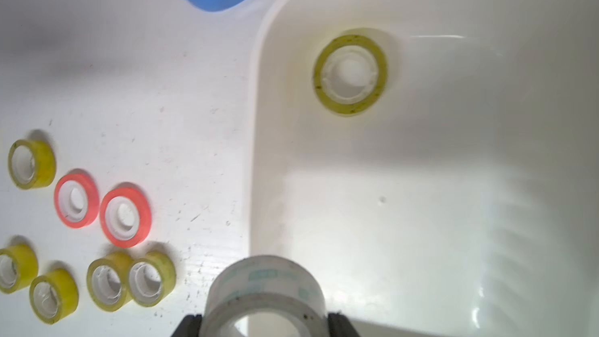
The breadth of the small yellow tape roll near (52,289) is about 5.1 cm.
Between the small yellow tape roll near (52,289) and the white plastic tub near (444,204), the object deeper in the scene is the small yellow tape roll.
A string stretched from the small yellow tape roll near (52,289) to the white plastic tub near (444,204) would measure 37.2 cm.
